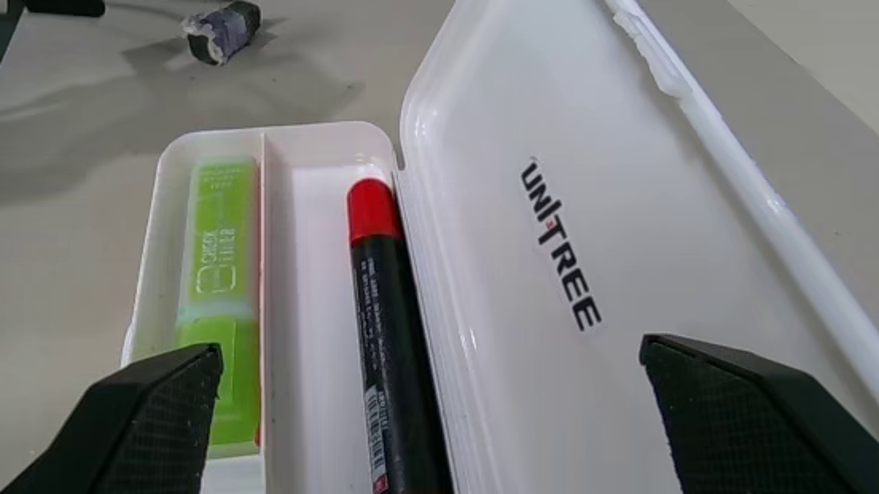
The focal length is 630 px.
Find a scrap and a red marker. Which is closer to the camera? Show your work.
Scrap: pixel (220, 32), depth ≈ 29.5 cm
Red marker: pixel (392, 368), depth ≈ 17.4 cm
Compare the depths: 17.4 < 29.5
Answer: red marker
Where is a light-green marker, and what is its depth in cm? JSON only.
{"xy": [220, 289], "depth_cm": 19.3}
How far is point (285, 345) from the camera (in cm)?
20.2
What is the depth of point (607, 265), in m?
0.133
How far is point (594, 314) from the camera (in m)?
0.135
